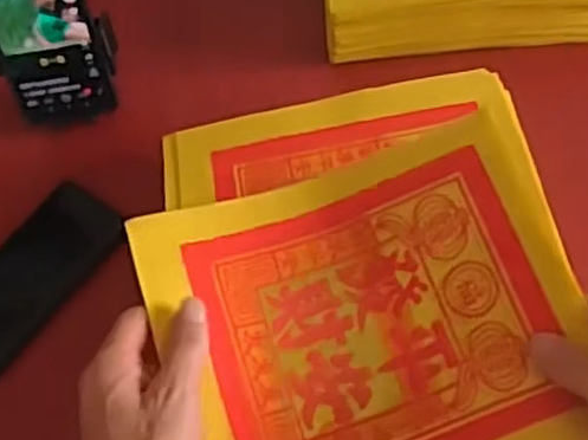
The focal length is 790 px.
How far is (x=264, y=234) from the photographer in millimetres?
527

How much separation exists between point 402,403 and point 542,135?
31.5 cm

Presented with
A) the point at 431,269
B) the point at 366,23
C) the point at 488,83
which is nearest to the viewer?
the point at 431,269

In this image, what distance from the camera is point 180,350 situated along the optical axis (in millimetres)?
455

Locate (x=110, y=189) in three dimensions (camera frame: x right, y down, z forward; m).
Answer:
(-0.157, -0.026, 0.697)

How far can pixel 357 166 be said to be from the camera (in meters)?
0.536

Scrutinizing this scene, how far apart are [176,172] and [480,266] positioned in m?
0.243

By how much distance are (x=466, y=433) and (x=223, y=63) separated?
42.8 centimetres

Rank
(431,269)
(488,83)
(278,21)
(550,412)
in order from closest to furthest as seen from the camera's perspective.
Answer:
1. (550,412)
2. (431,269)
3. (488,83)
4. (278,21)

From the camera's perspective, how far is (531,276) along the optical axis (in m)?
0.474

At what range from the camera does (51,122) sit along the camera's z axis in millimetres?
690

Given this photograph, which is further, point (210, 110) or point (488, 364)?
point (210, 110)

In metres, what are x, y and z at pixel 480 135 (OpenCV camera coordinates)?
(0.124, -0.056, 0.514)

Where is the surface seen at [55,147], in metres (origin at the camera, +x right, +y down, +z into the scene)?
(-0.203, -0.062, 0.692)

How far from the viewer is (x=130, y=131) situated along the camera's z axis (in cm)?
70.4

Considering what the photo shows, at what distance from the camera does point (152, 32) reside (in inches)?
29.99

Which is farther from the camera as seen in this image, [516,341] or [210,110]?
[210,110]

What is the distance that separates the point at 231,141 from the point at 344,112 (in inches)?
3.55

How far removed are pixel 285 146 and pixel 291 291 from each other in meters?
0.137

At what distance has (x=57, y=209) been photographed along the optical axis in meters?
0.646

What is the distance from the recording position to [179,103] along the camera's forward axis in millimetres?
720

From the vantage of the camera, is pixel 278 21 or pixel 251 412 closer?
pixel 251 412

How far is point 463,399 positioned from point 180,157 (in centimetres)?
27.9
